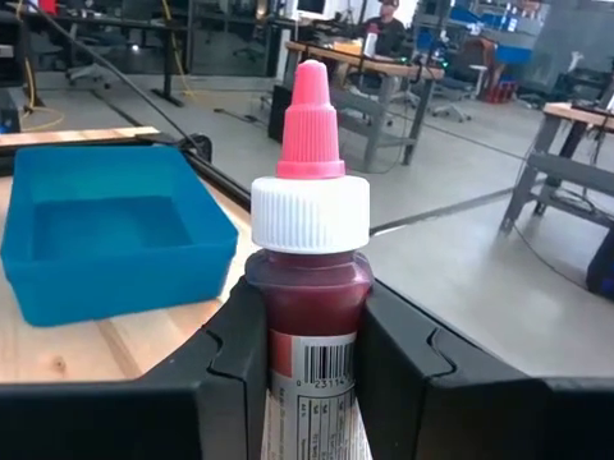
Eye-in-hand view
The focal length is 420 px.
Can you tell how far the small bottle @ (x=308, y=243) is from the camera (cm)? -> 9 cm
Can you tell how far pixel (x=509, y=349) is from the camera (cm)? -> 180 cm
Can you tell how far pixel (x=450, y=162) is from the camera (cm)? -> 406 cm
Can you tell how far pixel (x=119, y=274) is from the camera (cm)? -> 32 cm
